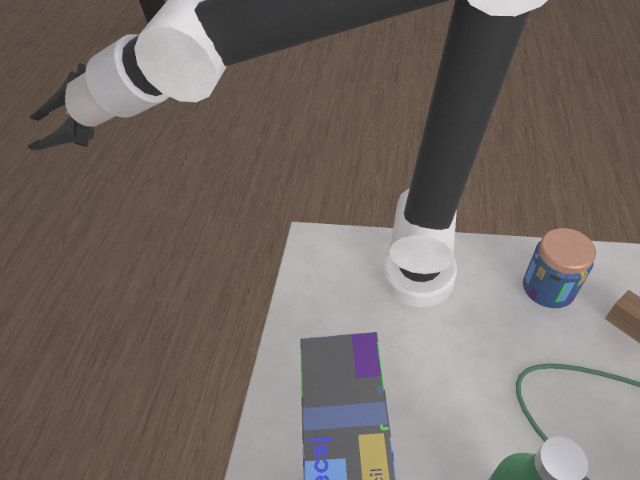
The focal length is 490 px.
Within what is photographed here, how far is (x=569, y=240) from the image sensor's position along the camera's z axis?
611mm

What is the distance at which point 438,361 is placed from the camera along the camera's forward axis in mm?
629

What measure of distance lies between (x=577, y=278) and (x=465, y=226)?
1149 mm

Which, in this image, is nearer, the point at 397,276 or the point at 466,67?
the point at 466,67

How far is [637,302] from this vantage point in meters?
0.61

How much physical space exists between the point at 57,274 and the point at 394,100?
5.081 ft

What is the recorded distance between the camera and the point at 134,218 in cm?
190.4

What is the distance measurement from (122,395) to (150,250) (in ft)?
1.79

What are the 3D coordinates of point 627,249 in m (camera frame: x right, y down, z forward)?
(0.443, 0.013, 0.708)

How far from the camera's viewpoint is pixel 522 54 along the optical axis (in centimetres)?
234.5

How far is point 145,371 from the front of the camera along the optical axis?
1.49 meters

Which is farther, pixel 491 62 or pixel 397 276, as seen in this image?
pixel 397 276

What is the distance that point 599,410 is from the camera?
1.878 feet

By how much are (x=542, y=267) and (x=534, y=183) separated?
1.34 metres

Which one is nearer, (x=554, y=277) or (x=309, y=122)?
(x=554, y=277)

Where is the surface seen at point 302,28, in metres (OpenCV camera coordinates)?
(-0.015, -0.175, 0.408)

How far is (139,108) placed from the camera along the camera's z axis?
520mm
